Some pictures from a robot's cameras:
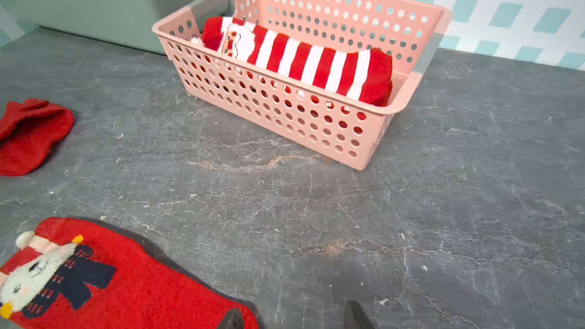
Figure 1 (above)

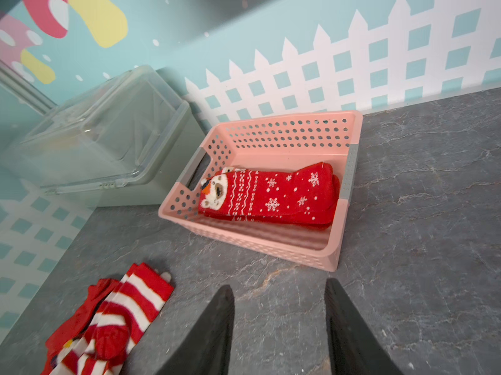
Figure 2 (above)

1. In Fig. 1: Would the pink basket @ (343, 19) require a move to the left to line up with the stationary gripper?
Yes.
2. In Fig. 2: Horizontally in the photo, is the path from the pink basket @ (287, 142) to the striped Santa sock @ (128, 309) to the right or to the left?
Left.
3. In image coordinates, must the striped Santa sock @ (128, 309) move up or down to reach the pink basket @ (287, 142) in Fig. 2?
Up.
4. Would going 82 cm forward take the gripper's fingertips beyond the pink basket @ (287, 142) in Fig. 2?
Yes.
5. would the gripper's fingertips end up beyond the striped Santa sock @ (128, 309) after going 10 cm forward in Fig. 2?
No.
